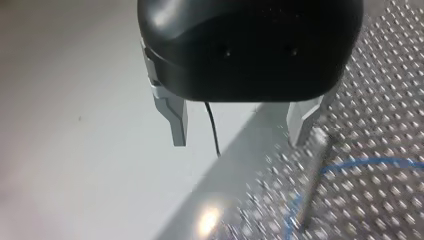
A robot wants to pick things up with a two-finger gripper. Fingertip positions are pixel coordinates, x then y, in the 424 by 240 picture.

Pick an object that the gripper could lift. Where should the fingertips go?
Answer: [[303, 170], [335, 151]]

